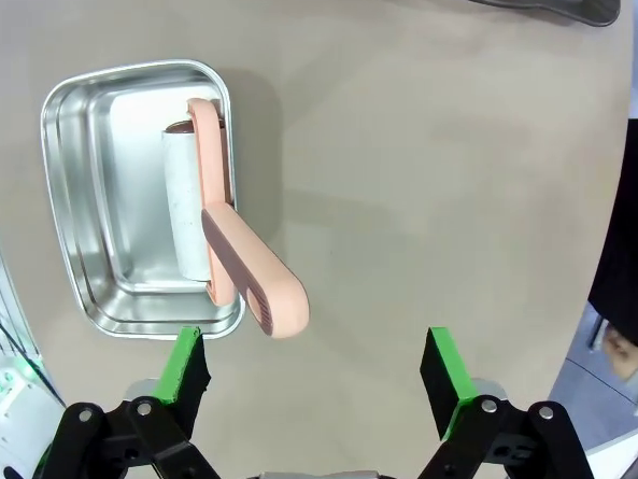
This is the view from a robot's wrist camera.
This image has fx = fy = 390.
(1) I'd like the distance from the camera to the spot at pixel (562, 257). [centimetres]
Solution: about 32.7 cm
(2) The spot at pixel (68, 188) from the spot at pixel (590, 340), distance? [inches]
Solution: about 79.2 in
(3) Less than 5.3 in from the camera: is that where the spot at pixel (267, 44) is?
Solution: no
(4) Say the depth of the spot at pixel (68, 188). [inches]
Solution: about 9.0 in
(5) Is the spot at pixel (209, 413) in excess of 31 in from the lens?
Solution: no
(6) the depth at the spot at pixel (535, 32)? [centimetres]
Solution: about 24.5 cm
